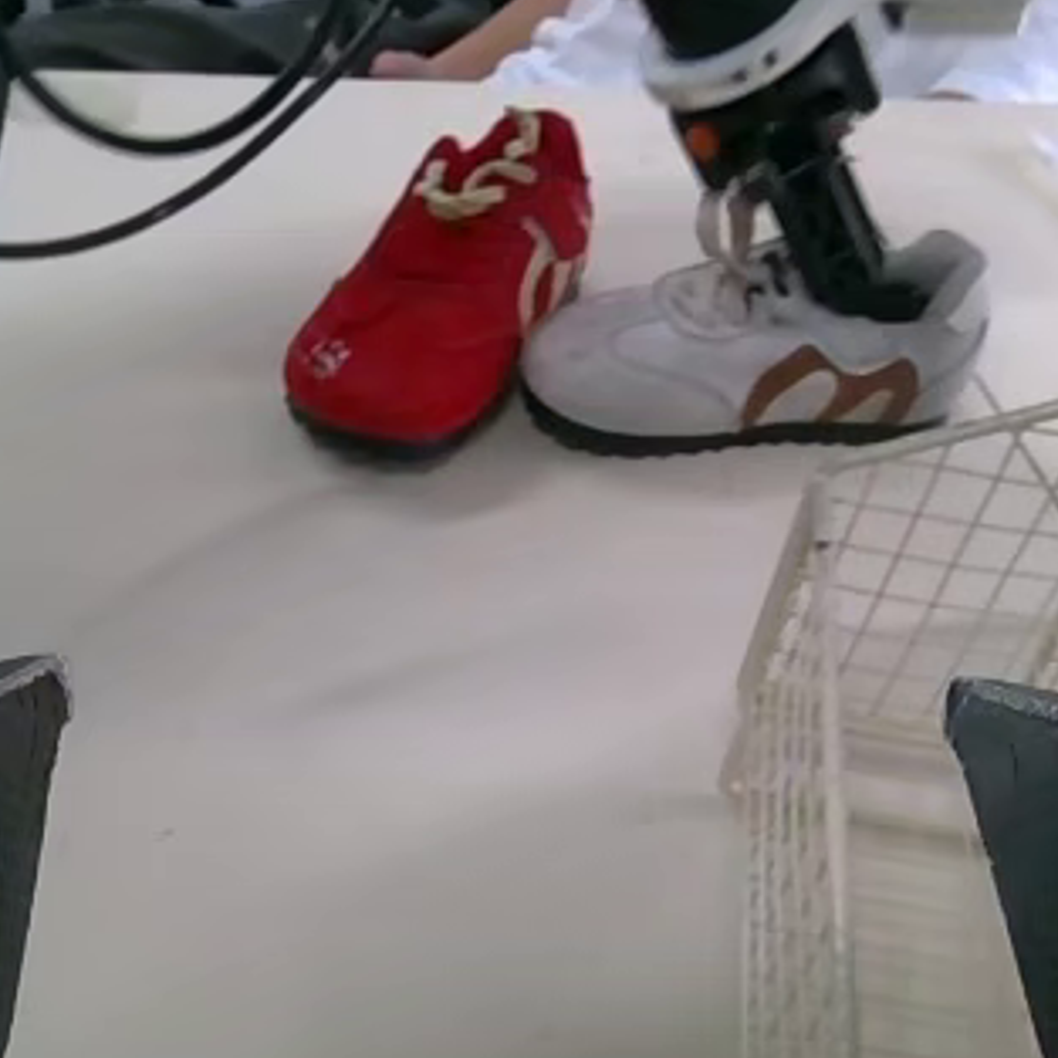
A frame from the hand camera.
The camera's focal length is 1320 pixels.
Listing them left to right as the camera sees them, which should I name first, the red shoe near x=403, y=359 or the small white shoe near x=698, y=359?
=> The red shoe
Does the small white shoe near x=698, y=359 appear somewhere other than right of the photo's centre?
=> No
